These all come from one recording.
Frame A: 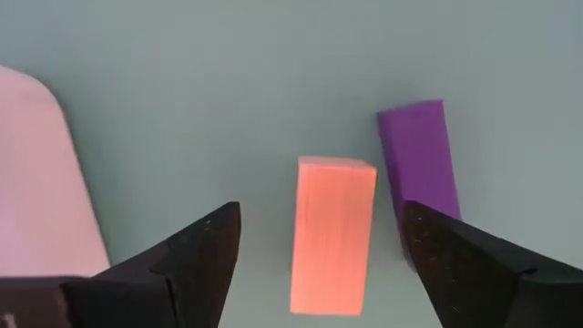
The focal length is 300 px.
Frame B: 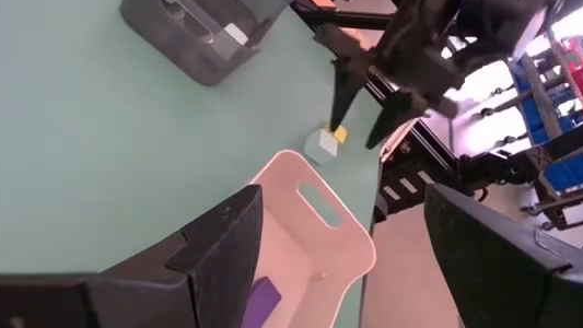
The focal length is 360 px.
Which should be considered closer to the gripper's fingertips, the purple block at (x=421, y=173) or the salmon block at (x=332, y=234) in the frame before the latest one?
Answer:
The salmon block.
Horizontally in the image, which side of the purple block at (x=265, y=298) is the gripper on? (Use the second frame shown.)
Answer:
Right.
